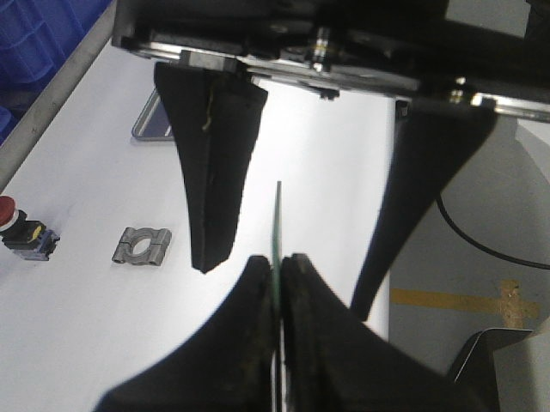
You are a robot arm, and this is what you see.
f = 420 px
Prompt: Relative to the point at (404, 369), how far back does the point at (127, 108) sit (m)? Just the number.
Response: 0.534

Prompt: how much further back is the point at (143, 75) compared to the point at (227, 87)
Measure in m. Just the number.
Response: 0.494

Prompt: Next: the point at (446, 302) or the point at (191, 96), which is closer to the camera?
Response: point at (191, 96)

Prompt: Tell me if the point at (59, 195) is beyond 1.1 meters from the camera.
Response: No.

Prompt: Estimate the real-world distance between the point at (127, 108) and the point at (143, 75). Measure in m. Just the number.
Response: 0.070

